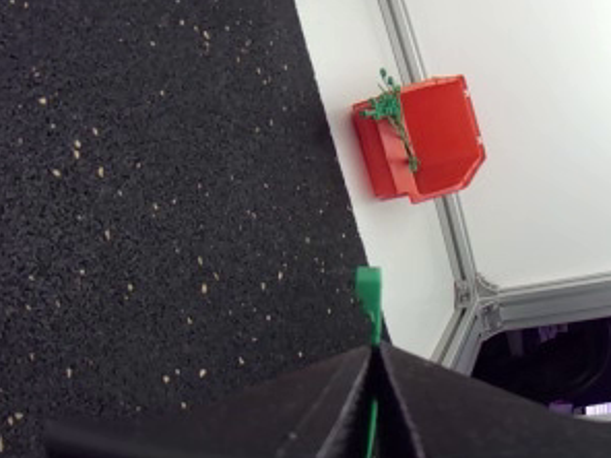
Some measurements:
Prompt: Depth reading at the surface at (587, 395)? Report lengths in centimetres. Answer in JSON.
Response: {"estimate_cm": 173.9}

Prompt: The surface at (34, 97) is how far from the camera? Report lengths in centimetres. Answer in JSON.
Response: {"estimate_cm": 23.1}

Prompt: Depth of the surface at (67, 133) from the viewer? Report lengths in centimetres. Answer in JSON.
Response: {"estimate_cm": 25.0}

Prompt: Is the surface at (300, 46) nearer to the camera than the surface at (541, 275), or the other way round? Answer in JSON.
Response: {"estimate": "surface at (300, 46)"}

Prompt: Judge whether the surface at (296, 225) lies more than 90 cm away from the camera. Answer in JSON.
Response: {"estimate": false}

Prompt: Say the depth of the surface at (585, 172). Report lengths in centimetres. Answer in JSON.
Response: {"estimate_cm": 72.5}

Prompt: What distance separates the surface at (585, 172) from the surface at (296, 225)? Report lengths in centimetres. Answer in JSON.
Response: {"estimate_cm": 59.0}

